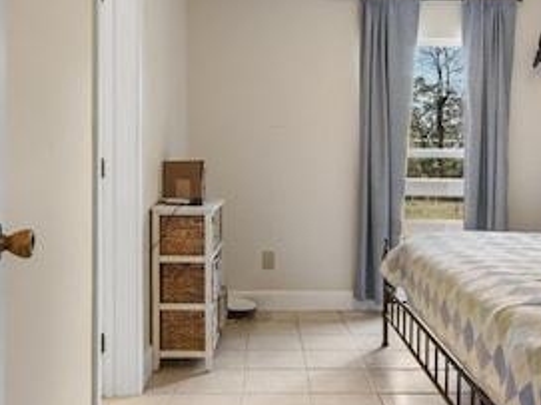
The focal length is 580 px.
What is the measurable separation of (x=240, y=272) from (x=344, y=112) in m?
1.39

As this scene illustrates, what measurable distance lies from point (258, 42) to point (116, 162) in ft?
5.93

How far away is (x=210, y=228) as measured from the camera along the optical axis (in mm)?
3096

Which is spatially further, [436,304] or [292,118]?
[292,118]

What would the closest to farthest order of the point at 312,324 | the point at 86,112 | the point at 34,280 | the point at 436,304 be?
1. the point at 34,280
2. the point at 86,112
3. the point at 436,304
4. the point at 312,324

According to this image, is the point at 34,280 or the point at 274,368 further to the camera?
the point at 274,368

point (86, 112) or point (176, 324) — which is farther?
point (176, 324)

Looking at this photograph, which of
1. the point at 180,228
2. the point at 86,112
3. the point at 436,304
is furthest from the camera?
the point at 180,228

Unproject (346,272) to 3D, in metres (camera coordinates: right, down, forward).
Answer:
(0.56, 0.50, 4.31)

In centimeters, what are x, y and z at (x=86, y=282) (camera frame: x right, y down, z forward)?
(-63, 27, 207)

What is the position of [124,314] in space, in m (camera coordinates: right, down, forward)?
(-0.69, 0.52, 2.84)

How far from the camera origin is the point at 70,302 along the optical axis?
1.90 meters

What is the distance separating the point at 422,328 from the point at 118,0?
2027mm

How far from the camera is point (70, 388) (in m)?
1.94

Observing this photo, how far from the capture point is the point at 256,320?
4102 mm

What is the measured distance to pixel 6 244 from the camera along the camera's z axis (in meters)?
0.99

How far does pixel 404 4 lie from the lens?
405cm

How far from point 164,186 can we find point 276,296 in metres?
1.38

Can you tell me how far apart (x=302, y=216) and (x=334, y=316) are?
0.74 m

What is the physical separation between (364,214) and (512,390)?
2.58 meters

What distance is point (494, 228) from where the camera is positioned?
4.17 metres

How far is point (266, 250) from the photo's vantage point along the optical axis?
428 cm

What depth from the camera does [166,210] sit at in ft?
9.98
